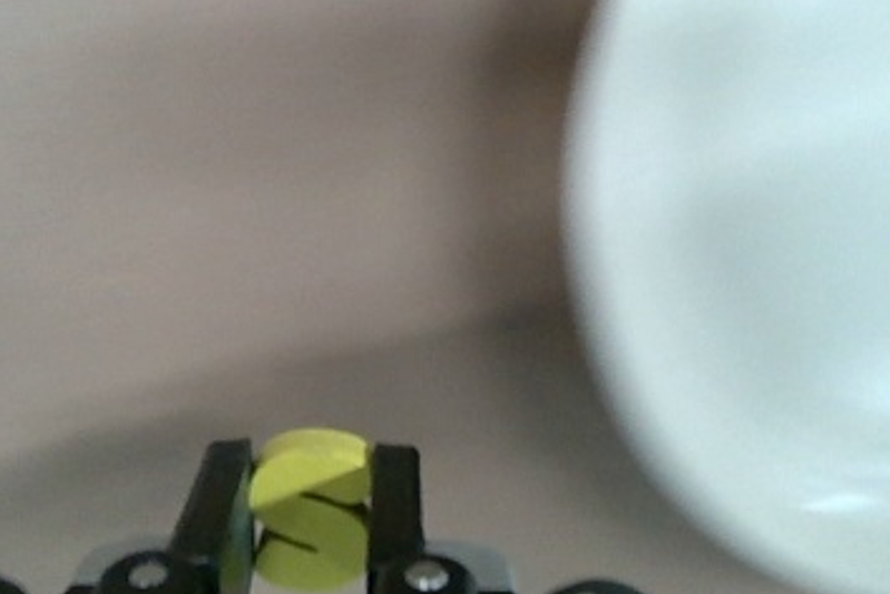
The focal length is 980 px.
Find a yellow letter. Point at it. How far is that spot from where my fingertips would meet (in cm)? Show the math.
Where the fingertips would meet: at (317, 507), depth ≈ 16.4 cm
Yellow letter: at (315, 509), depth ≈ 14.6 cm
Ahead = object depth - fingertip depth = 14.6 - 16.4 = -1.8 cm
Right of the fingertips ≈ 0.1 cm
Down from the fingertips ≈ -0.6 cm
Straight-line distance = sqrt(ahead^2 + right^2 + down^2) = sqrt((-1.8)^2 + 0.1^2 + (-0.6)^2) = 1.9 cm
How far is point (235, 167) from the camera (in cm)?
19.0
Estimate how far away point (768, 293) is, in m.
0.205
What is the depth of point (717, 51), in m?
0.191
